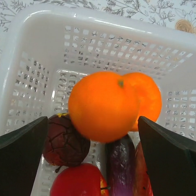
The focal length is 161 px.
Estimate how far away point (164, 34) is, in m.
0.18
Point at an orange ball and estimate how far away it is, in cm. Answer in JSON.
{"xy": [104, 106], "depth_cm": 15.7}
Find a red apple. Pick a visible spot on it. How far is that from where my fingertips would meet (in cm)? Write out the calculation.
Where the fingertips would meet: pixel (92, 120), depth ~ 14.9 cm
Red apple: pixel (77, 181), depth ~ 18.4 cm
Forward = object depth - fingertip depth = 18.4 - 14.9 = 3.5 cm
Right of the fingertips ~ -1.7 cm
Down from the fingertips ~ 7.5 cm
Distance = sqrt(forward**2 + right**2 + down**2) = sqrt(3.5**2 + (-1.7)**2 + 7.5**2) = 8.4 cm
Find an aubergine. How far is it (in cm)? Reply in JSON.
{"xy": [120, 167], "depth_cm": 21.9}
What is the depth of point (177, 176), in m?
0.08
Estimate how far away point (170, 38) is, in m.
0.18
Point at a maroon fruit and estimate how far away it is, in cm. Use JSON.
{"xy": [65, 143], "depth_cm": 19.0}
